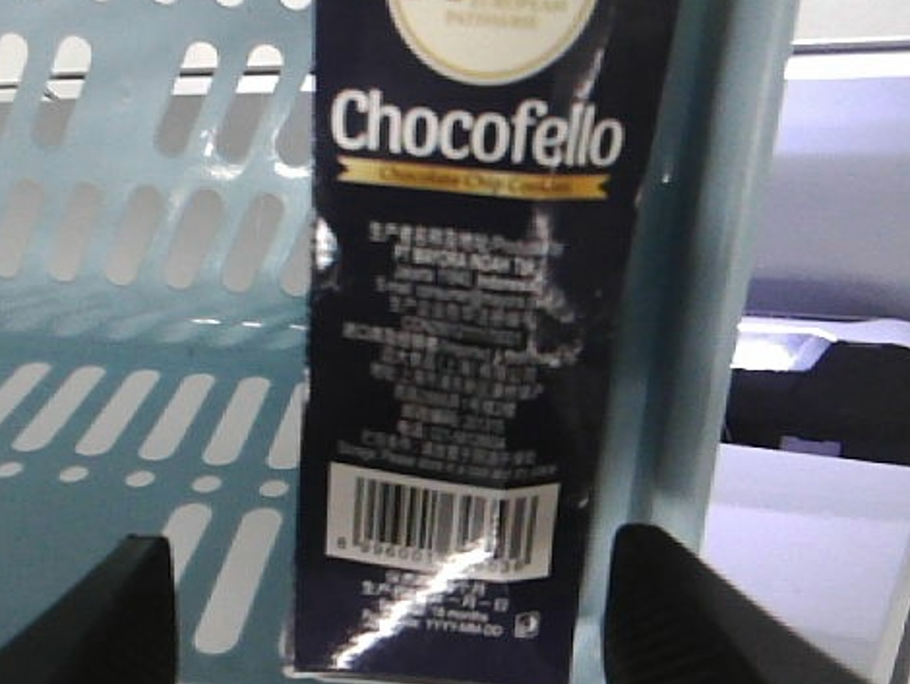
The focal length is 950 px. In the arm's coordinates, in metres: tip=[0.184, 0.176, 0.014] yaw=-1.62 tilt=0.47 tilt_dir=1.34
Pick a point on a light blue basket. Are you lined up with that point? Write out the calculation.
Light blue basket: pixel (39, 175)
Where the gripper would land: (445, 540)
Error right in the image ≈ -0.194 m
Error up in the image ≈ 0.032 m
Image right, in the arm's axes = (cos(yaw), sin(yaw)) = (cos(-1.62), sin(-1.62)) = (-0.049, -0.999)
Image up, in the arm's axes = (-sin(yaw), cos(yaw)) = (0.999, -0.049)
Move = error right × image right + error up × image up = -0.194 × (-0.049, -0.999) + 0.032 × (0.999, -0.049) = (0.041, 0.192) m
Target = tip + move = (0.184, 0.176) + (0.041, 0.192) = (0.225, 0.368) m
Length of the move = √(0.041² + 0.192²) = 0.196 m
Lined up (within 0.02 m)? 0.196 ≥ 0.02, so no
